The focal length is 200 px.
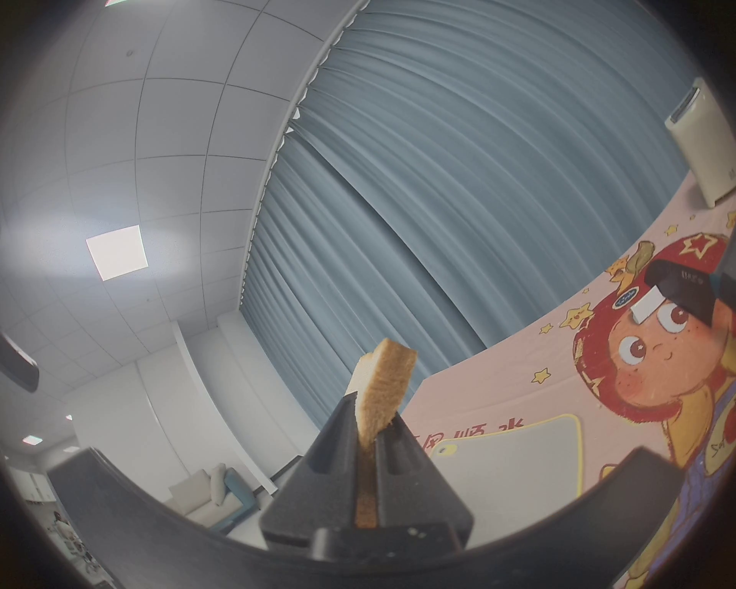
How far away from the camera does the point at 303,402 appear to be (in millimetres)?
2765

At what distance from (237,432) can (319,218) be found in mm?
3384

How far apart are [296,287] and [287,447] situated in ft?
9.059

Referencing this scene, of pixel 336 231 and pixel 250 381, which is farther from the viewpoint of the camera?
pixel 250 381

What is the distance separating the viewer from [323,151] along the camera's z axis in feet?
3.979

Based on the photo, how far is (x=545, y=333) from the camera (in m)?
0.348

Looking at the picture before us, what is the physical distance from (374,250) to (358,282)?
26.0cm

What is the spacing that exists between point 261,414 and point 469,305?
11.390 feet

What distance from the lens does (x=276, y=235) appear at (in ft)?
6.132

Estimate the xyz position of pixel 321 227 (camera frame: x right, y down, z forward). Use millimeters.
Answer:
(-362, -507, 1458)

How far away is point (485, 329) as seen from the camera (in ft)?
3.078

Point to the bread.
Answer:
(381, 386)

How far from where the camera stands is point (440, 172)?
0.863 meters

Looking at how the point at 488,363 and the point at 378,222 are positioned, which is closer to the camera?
the point at 488,363

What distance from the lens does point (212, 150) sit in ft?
3.719

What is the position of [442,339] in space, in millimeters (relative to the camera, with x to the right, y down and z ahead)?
(435, 265, 1123)

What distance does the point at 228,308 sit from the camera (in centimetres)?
305.1

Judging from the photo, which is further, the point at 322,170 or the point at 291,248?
the point at 291,248
